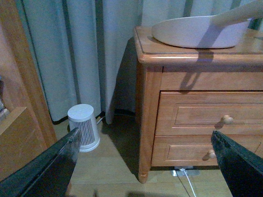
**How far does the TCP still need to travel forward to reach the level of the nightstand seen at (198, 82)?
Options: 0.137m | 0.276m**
0.276m

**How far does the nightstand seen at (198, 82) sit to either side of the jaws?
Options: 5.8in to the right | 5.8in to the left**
5.8in to the right

